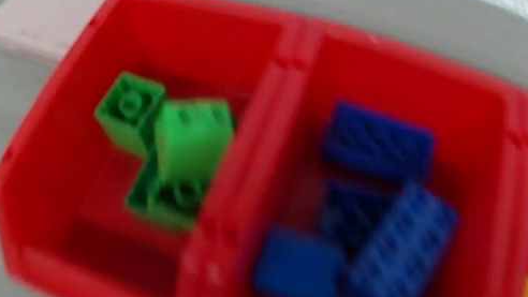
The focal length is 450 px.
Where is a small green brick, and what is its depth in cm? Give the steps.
Location: (127, 113)
Endpoints: (118, 146), (141, 77)
Size in the image = sqrt((141 - 118)^2 + (146 - 77)^2) = 73 px
Real size ≈ 4.4 cm
Depth = focal length * real size / size in the image = 450 * 4.4 / 73 = 27.1 cm
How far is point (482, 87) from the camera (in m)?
0.198
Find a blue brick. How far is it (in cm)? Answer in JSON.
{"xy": [365, 140], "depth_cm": 25.3}
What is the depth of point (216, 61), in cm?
26.9
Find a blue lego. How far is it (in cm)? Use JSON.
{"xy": [392, 271], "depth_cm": 19.4}
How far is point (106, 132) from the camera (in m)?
0.265
